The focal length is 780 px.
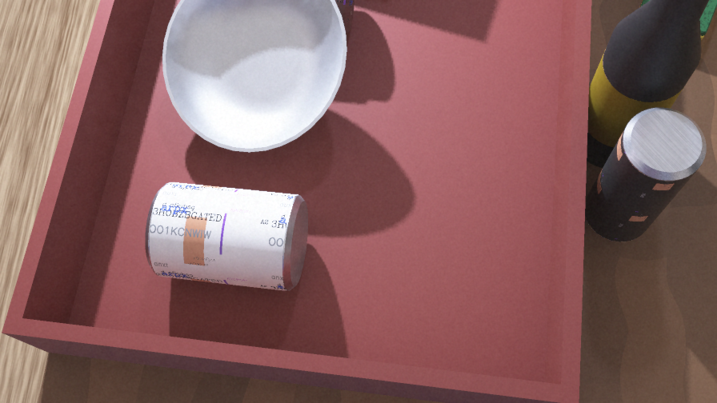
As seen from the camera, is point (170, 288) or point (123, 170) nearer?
point (170, 288)

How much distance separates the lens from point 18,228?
144.3 centimetres

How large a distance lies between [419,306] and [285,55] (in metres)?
0.236

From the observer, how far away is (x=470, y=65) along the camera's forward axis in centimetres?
68.8

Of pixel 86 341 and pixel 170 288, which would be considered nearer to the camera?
pixel 86 341

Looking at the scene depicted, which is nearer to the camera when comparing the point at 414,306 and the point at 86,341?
the point at 86,341

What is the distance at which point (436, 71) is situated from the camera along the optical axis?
0.688 metres

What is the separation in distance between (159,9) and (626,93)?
1.414 feet

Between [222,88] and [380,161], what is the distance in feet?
0.491

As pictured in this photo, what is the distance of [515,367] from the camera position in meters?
0.591

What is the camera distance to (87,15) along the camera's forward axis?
5.270ft

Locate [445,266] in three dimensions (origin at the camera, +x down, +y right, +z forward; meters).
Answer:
(0.052, 0.069, 0.623)

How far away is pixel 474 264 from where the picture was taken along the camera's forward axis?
2.041ft

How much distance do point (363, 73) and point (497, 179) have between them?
0.152 m

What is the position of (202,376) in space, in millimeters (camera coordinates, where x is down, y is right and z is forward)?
(136, -121, 607)

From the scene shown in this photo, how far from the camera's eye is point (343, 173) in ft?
2.159

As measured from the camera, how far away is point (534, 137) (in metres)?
0.659
